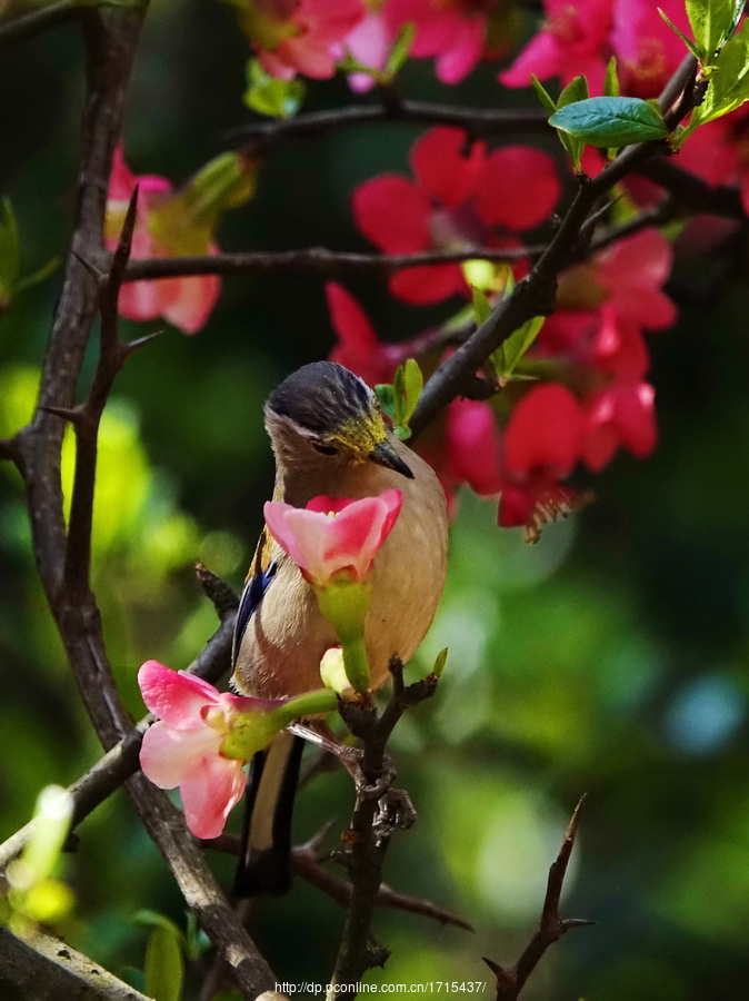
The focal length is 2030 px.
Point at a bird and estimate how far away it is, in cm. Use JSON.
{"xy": [286, 602], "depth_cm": 49.0}
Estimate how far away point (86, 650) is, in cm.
50.2
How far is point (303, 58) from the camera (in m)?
0.554
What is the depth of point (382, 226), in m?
0.604
